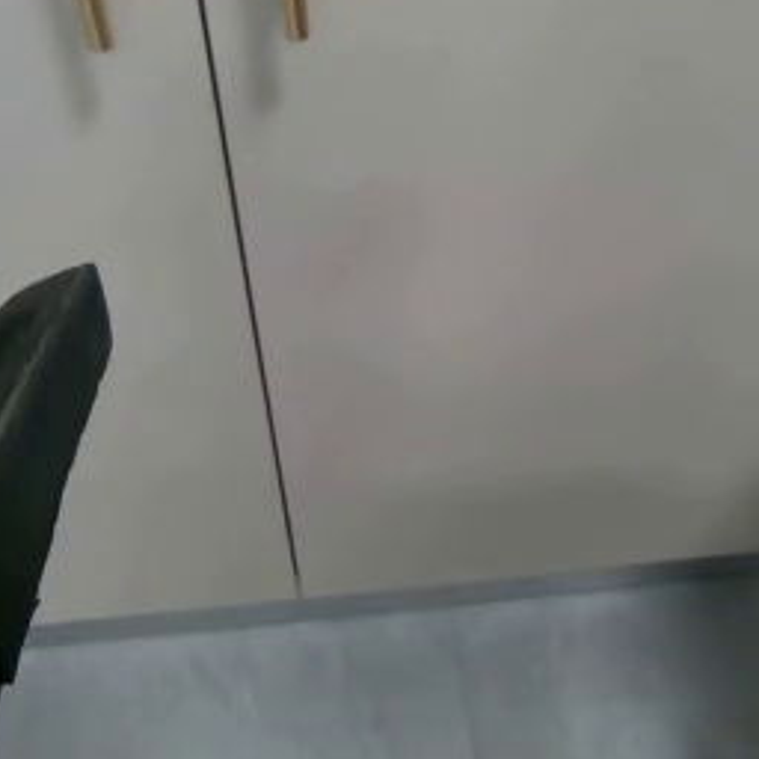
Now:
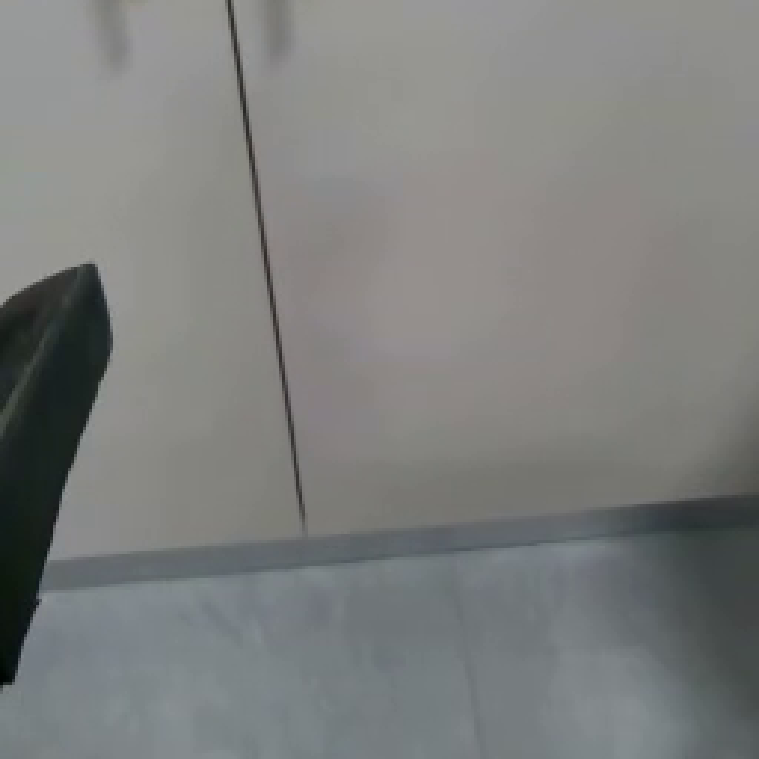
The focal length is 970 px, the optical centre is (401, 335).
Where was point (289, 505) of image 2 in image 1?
[280, 559]
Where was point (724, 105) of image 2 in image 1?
[753, 153]
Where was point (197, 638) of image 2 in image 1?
[185, 699]
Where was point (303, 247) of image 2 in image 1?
[294, 307]
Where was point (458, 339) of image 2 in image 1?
[461, 398]
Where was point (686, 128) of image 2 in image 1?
[710, 179]
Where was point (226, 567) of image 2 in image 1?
[216, 621]
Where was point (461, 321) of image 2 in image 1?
[464, 380]
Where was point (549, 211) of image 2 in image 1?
[561, 267]
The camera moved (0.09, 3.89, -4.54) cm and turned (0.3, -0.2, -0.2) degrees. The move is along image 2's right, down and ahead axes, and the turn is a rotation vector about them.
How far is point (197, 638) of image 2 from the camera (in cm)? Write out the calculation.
In image 1: (185, 699)
Lens distortion: small
With the camera's turn undone = (185, 699) rotated by (-0.3, 0.2, 0.2) degrees = (187, 704)
Shift in y = 704 - 638 = 66 px
Pixels from centre = 704 - 335 = 369 px
Depth = (focal length × move down - pixels from centre × move ahead) / shift = (970 × 3.89 - 369 × (-4.54)) / 66 = (3773.3 - (-1675.26)) / 66 = 5448.56 / 66 = 82.6 cm
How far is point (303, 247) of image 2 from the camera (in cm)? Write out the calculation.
In image 1: (294, 307)
Lens distortion: small
With the camera's turn undone = (294, 307) rotated by (-0.3, 0.2, 0.2) degrees = (298, 312)
Shift in y = 312 - 247 = 65 px
Pixels from centre = 312 - 335 = -23 px
Depth = (focal length × move down - pixels from centre × move ahead) / shift = (970 × 3.89 - (-23) × (-4.54)) / 65 = (3773.3 - 104.42) / 65 = 3668.88 / 65 = 56.4 cm
